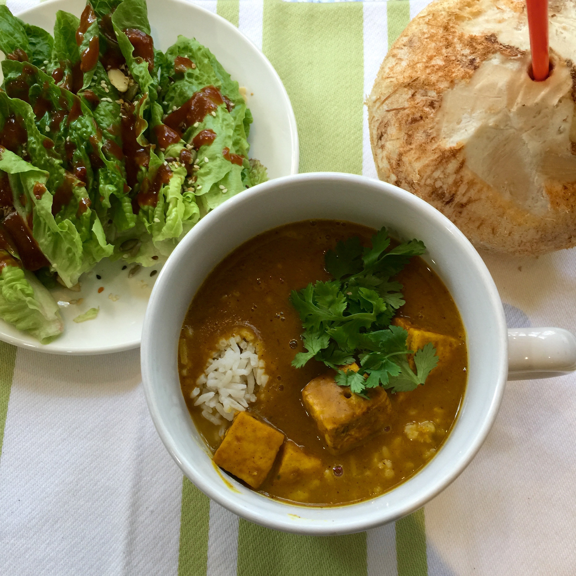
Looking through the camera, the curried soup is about 26cm away.
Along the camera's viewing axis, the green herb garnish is 26cm out.
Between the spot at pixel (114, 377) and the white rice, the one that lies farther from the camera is the spot at pixel (114, 377).
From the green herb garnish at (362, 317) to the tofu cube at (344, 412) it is 3cm.
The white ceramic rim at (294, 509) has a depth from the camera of 25cm.
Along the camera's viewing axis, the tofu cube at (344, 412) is 25cm out.
